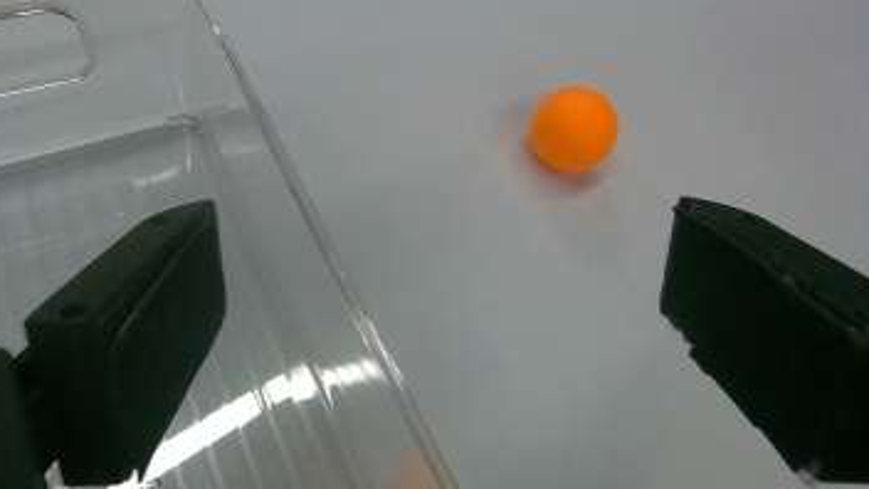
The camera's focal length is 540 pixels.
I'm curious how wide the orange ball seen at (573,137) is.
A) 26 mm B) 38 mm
B

